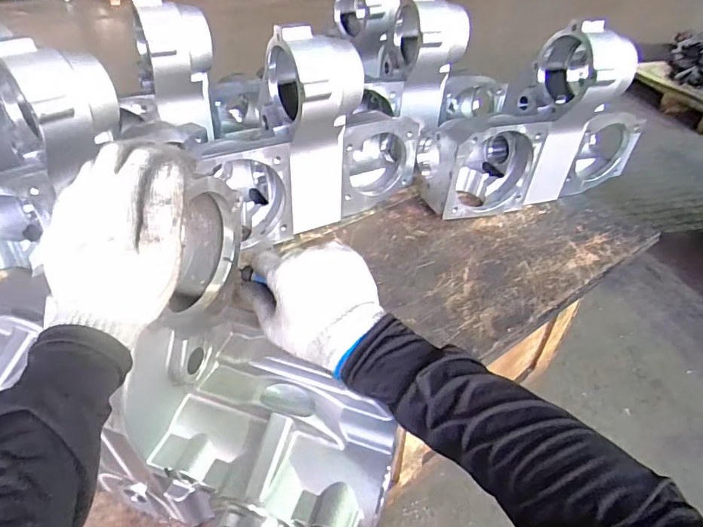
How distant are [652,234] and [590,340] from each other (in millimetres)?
659

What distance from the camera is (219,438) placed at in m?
0.41

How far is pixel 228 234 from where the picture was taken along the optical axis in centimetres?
45.2

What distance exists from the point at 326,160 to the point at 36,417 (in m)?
0.65

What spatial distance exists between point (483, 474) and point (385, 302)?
1.399 feet

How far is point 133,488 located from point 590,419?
1.28 metres

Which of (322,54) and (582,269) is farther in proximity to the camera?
(582,269)

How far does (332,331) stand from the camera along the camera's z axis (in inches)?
14.75

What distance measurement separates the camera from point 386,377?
0.35 m

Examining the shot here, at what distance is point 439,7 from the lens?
91.7 cm

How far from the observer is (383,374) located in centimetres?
35.5

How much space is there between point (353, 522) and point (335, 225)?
2.034ft

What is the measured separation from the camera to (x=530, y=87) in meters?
0.91

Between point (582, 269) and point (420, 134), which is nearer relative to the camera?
point (582, 269)

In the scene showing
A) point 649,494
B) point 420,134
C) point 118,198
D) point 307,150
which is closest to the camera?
point 649,494

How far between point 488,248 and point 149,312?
0.71 metres

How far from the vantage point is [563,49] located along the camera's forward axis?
0.87 meters

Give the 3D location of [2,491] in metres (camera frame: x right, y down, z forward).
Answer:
(-0.165, 0.108, 0.219)

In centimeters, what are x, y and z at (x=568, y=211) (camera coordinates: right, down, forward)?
(47.1, -11.2, 102.2)

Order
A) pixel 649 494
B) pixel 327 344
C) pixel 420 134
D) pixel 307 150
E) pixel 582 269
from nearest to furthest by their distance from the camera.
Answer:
pixel 649 494 < pixel 327 344 < pixel 307 150 < pixel 582 269 < pixel 420 134

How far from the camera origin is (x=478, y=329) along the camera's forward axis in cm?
71.4

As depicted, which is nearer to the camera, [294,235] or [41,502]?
[41,502]

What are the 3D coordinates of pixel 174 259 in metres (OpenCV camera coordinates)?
(-0.116, -0.003, 0.306)
